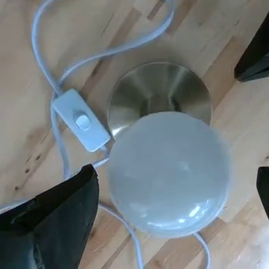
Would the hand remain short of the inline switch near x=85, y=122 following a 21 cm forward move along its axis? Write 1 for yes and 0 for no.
0
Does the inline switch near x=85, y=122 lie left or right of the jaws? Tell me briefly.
To reach the inline switch near x=85, y=122, the hand has to go left.
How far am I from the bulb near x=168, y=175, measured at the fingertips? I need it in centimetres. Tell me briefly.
From the fingertips, the distance to the bulb near x=168, y=175 comes to 1.2 cm.
